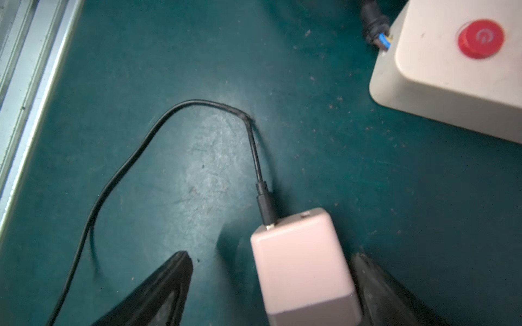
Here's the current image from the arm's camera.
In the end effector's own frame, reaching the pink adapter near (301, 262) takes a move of 0.017 metres to the right, 0.009 metres up and 0.006 metres back.
